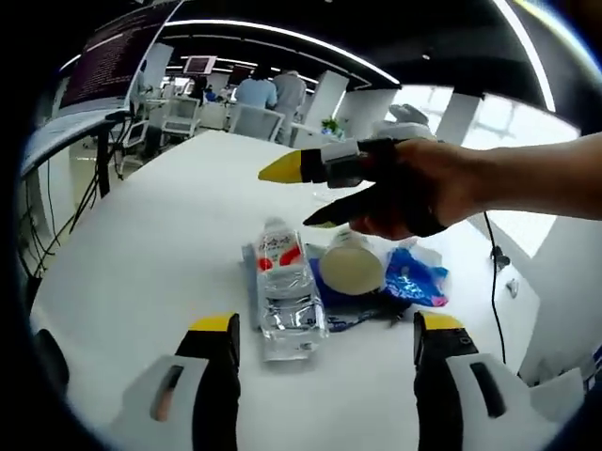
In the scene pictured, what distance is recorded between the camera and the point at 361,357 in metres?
0.18

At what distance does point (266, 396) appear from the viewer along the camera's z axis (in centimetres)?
11.7

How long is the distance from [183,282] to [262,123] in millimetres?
1791

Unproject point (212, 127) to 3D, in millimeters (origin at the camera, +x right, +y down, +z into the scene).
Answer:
(-2297, -2232, 3342)

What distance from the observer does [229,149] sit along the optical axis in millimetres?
600

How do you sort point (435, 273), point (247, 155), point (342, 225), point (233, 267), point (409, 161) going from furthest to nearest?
point (247, 155), point (342, 225), point (435, 273), point (233, 267), point (409, 161)

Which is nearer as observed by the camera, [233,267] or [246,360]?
[246,360]

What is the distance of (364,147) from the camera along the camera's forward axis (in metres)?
0.16

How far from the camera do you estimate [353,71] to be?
13.143 feet

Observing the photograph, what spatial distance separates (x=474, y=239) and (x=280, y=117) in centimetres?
179.9

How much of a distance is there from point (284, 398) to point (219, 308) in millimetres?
105

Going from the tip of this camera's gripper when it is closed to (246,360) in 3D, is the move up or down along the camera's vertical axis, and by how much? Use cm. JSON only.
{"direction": "down", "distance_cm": 5.9}

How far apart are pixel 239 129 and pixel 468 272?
191.2cm

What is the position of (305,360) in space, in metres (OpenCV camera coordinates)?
(-0.014, 0.119, 0.159)

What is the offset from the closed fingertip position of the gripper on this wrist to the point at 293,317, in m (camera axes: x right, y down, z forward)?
(-0.021, 0.023, 0.037)

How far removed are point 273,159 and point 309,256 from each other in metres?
0.52

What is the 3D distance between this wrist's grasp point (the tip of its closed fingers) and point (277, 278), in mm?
60

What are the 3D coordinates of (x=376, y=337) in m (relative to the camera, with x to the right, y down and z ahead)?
(0.067, 0.125, 0.208)

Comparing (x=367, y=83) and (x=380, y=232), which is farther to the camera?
(x=367, y=83)

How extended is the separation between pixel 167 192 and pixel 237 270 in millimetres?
223

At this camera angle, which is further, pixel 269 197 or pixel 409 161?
pixel 269 197

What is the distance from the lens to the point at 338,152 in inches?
6.27

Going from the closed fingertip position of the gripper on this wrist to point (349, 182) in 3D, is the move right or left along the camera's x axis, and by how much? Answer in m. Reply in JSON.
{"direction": "right", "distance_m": 0.028}

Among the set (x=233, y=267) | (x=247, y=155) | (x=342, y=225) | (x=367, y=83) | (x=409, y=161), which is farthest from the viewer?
(x=367, y=83)

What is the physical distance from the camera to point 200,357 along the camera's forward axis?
61mm

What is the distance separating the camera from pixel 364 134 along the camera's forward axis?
4.55 meters

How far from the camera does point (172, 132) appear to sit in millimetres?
1776
